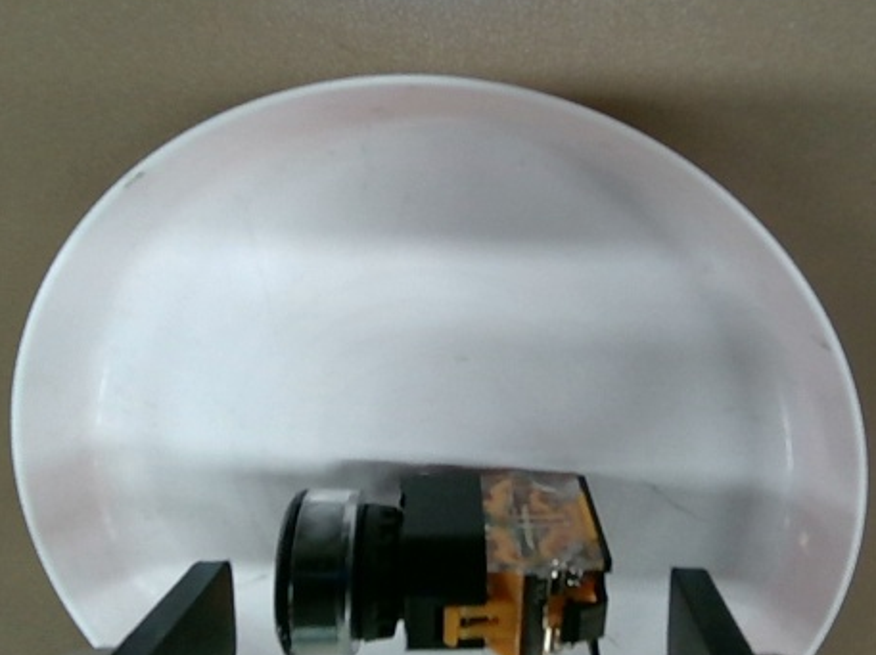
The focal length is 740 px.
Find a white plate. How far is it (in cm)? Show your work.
Location: (363, 274)
Edge pixels: (14, 424), (859, 424)
Apparent span = 859 − 14 = 845 px
True span ≈ 17.9 cm
Distance from the camera = focal length × true span ÷ apparent span = 740 × 17.9 ÷ 845 = 15.7 cm
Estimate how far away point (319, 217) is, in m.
0.160
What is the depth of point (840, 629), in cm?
18.9
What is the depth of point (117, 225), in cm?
14.9
